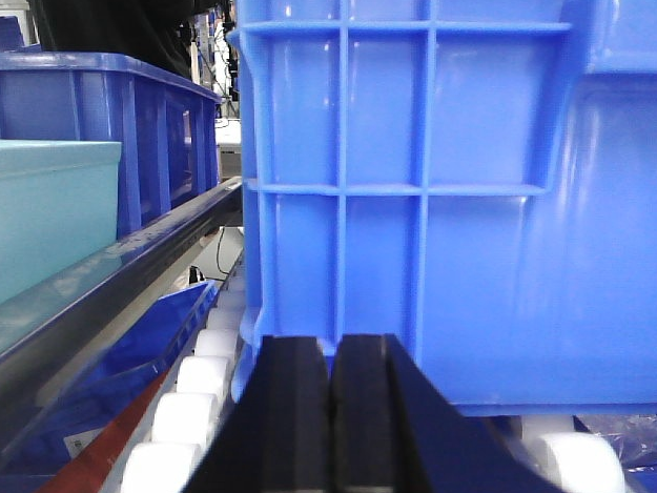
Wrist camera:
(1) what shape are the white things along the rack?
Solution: They're short, rounded cylinders like rollers.
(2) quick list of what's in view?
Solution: Blue plastic bins, a light aqua bin, white rollers, a metal rail and the dark gripper fingers.
(3) What's the camera's distance to the ribbed blue crate at (x=431, y=203) (centimetres)? Digits only.
Solution: 20.3
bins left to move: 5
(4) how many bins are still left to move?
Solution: There are 5 bins left to move.
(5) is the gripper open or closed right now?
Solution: The gripper looks closed, with its two dark fingers together.
